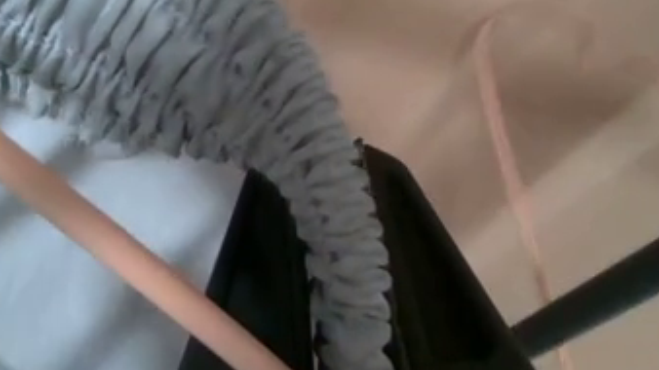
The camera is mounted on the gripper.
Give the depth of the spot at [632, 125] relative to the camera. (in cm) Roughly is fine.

That's 55 centimetres.

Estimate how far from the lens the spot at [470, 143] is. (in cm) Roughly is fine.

56 centimetres, roughly.

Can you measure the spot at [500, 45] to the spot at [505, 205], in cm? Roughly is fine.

Estimated: 20 centimetres.

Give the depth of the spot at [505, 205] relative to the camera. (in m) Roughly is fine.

Estimated at 0.63 metres.

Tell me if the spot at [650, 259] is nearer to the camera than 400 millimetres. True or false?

true

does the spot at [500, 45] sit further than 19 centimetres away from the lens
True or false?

true

